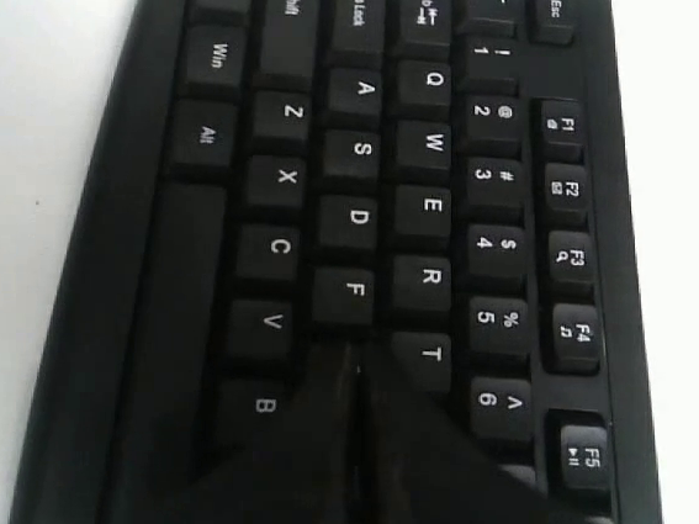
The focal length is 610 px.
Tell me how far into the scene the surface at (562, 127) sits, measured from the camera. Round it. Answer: about 16 cm
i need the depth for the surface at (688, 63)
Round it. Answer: about 20 cm
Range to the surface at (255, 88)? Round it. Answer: about 16 cm
